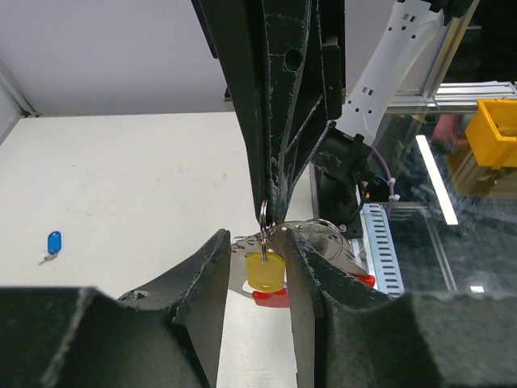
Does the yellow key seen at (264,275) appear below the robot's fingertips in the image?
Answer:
yes
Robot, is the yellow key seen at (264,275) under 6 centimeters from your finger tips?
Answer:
yes
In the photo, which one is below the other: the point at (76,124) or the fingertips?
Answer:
the fingertips
